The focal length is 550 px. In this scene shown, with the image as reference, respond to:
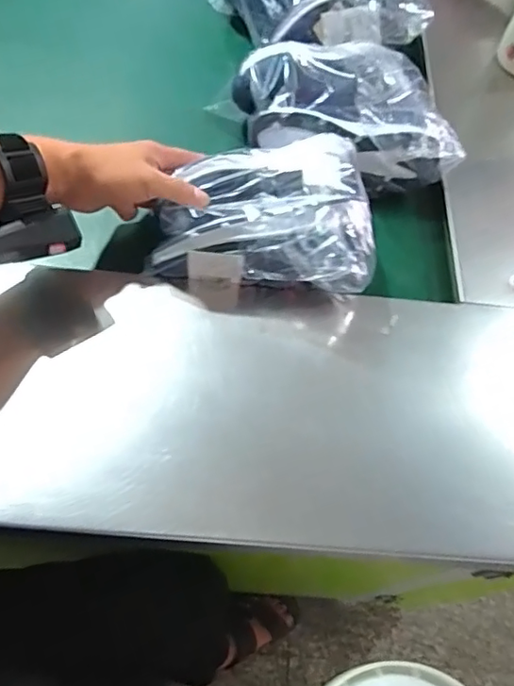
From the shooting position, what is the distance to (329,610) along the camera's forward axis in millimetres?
1050

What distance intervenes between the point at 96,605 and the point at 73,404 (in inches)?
8.90

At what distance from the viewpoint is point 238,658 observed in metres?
0.934

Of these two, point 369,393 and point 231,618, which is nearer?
point 369,393

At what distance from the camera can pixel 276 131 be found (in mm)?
608

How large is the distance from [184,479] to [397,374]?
22.5 centimetres

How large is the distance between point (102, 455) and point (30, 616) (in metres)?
0.186

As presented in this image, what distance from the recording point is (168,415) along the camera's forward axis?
51.4 cm

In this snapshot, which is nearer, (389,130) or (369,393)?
(369,393)

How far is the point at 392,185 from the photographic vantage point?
0.647 meters

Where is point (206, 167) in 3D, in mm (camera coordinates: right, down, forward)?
(-51, -168, 544)

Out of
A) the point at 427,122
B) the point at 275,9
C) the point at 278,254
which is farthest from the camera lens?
the point at 275,9

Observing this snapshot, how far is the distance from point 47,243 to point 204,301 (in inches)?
6.23

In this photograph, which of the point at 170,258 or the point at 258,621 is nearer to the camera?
the point at 170,258

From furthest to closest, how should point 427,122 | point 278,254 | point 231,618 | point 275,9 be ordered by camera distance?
point 231,618 > point 275,9 > point 427,122 > point 278,254

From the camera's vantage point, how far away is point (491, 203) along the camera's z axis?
1169 millimetres

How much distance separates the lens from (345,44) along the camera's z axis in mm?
692

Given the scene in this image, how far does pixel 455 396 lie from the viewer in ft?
1.720

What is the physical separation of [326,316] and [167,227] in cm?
17.5

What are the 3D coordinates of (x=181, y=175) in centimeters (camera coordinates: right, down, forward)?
(-7.4, -15.9, 54.0)

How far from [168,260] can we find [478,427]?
0.323m

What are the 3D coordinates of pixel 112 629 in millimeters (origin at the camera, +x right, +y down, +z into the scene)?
(-147, 292, 539)

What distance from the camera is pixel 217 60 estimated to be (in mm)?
789
